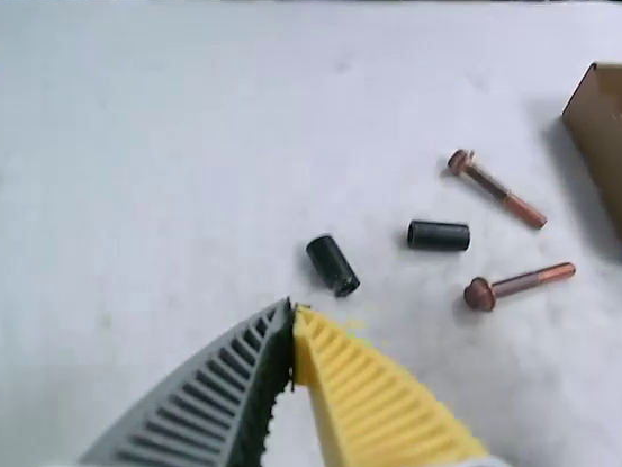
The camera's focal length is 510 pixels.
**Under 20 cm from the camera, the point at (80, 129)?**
no

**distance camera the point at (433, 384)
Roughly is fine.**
around 26 cm

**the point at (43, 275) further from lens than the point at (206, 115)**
no

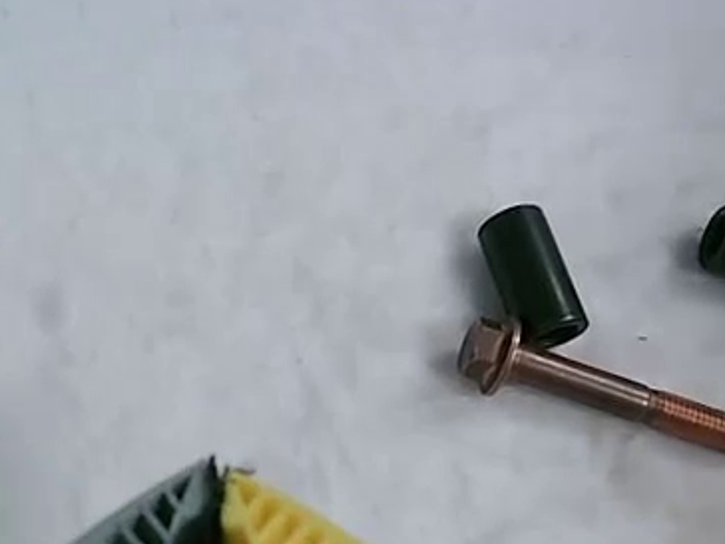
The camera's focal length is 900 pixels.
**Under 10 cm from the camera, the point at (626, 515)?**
no

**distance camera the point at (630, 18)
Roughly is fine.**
around 29 cm

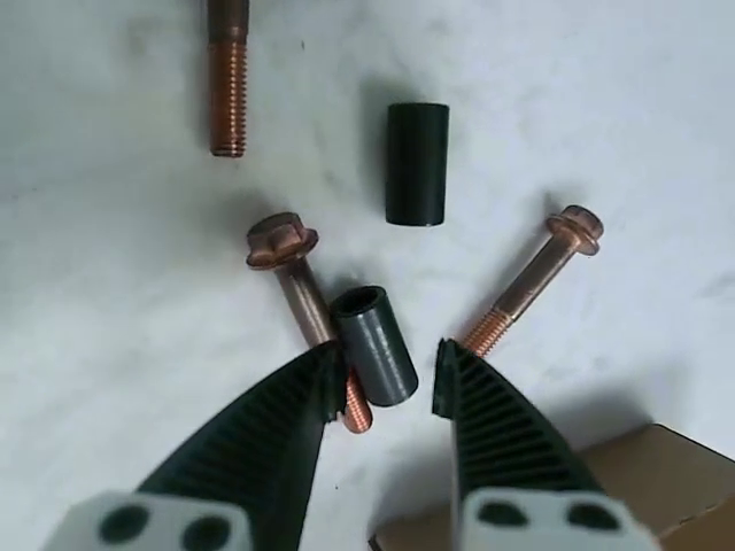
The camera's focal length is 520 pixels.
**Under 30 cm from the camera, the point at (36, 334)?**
yes

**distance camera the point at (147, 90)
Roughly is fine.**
around 12 cm

